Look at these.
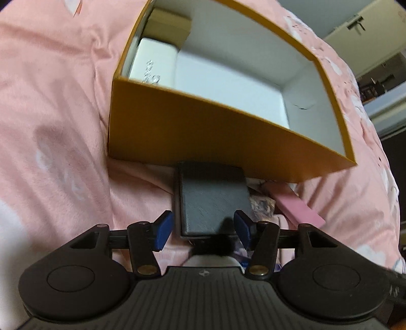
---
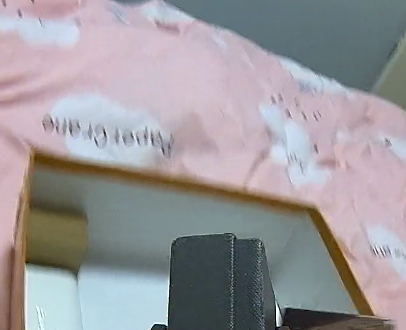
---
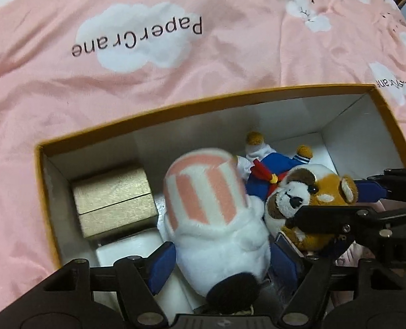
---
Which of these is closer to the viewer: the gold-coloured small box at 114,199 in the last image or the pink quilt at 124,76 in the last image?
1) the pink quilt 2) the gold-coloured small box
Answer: 2
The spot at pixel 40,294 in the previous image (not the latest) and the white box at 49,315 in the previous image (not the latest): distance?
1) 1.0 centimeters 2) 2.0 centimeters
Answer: 2
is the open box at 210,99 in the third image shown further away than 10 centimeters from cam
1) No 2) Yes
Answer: 2
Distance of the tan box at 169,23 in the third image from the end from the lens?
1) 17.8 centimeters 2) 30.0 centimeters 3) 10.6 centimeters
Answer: 1
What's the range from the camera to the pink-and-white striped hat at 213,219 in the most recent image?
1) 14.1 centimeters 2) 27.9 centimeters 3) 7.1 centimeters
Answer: 1
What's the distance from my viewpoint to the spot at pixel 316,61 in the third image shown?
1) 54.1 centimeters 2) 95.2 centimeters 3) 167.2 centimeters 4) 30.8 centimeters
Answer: 4
